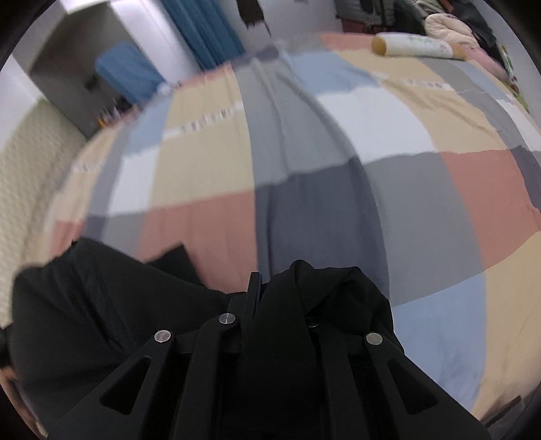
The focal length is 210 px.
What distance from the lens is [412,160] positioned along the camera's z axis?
0.223m

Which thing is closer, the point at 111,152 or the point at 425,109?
the point at 425,109

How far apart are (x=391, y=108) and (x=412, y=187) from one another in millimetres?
163

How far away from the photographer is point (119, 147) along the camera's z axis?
525 mm

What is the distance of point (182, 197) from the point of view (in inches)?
13.51

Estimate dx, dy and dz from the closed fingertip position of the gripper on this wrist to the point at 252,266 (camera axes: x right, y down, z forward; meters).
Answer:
(-0.020, 0.014, 0.119)

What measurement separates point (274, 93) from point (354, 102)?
6.30 inches

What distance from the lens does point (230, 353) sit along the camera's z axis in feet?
0.221

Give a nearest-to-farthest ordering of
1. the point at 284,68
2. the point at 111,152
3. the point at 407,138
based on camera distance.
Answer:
the point at 407,138
the point at 284,68
the point at 111,152

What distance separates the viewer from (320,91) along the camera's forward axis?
1.065 ft

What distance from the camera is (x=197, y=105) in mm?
456

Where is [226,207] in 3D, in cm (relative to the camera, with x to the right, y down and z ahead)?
(-6.2, -2.5, 29.8)

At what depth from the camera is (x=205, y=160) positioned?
35.6 centimetres

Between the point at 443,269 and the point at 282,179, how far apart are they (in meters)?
0.235

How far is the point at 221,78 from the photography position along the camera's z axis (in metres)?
0.483

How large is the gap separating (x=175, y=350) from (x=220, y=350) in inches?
0.77

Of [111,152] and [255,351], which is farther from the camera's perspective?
[111,152]

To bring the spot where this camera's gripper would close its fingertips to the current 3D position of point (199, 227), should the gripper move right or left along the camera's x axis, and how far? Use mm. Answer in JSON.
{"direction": "left", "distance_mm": 106}

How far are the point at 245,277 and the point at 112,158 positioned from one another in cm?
62.4

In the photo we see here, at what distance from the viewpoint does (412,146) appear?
23.1cm

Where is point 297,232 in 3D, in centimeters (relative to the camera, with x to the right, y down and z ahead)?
(3.3, 0.8, 23.8)

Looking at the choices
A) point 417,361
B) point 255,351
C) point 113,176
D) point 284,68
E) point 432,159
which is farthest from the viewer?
point 113,176

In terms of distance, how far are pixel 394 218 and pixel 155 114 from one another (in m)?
0.694

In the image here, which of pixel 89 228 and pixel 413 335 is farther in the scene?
pixel 89 228

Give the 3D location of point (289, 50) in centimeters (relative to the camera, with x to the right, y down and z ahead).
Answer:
(6.2, -51.1, 44.4)

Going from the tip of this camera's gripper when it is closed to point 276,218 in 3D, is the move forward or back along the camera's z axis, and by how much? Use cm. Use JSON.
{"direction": "forward", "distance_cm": 12.7}

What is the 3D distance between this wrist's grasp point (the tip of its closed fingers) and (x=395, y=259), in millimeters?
143
